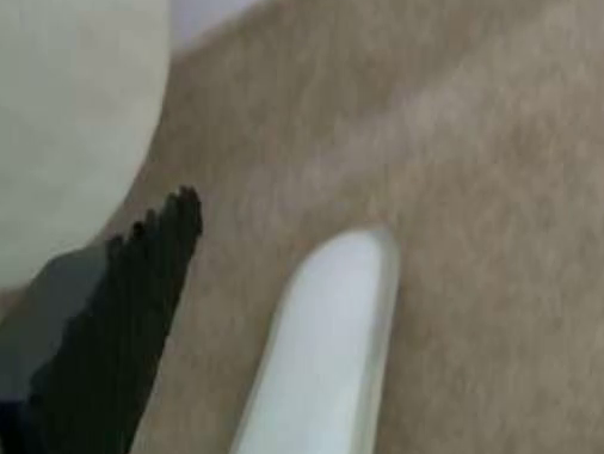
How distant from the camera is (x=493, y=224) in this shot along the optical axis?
398mm

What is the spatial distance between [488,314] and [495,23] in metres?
0.218

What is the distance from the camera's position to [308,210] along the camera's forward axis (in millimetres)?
435

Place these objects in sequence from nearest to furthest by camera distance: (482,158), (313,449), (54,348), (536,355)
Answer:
(54,348) < (313,449) < (536,355) < (482,158)

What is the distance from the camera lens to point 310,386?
0.323 m

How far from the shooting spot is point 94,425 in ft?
0.287

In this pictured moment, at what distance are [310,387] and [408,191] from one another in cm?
15.2

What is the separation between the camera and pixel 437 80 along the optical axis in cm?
46.9

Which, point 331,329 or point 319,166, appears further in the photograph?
point 319,166

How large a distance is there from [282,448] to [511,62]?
0.304m

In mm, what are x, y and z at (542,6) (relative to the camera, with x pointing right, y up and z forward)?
(213, 147, 485)

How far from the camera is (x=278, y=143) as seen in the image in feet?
1.546

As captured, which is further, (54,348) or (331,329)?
(331,329)

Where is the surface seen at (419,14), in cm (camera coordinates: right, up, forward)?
(10.6, 14.3, 50.8)

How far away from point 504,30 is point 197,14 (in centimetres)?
26.4

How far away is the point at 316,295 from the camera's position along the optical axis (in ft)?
1.180

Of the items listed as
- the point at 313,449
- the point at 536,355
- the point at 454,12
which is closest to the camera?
the point at 313,449

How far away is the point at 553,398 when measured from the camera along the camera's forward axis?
33.5cm

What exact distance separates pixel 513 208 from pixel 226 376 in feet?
0.707

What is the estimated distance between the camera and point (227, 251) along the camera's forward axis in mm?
434

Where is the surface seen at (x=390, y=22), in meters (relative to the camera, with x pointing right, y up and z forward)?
(0.081, 0.138, 0.512)

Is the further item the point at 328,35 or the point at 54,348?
the point at 328,35

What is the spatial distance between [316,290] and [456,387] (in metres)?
0.097
